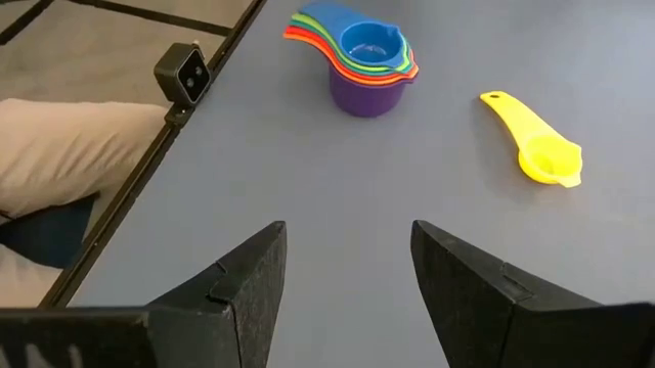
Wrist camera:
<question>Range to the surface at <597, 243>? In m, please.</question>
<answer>0.283 metres</answer>
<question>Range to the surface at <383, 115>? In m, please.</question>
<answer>0.349 metres</answer>
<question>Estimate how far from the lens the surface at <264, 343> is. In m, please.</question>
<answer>0.080 metres</answer>
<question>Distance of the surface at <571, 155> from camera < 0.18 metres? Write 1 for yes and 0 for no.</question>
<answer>0</answer>
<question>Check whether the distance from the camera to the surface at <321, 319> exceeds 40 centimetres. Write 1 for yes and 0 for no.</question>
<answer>0</answer>
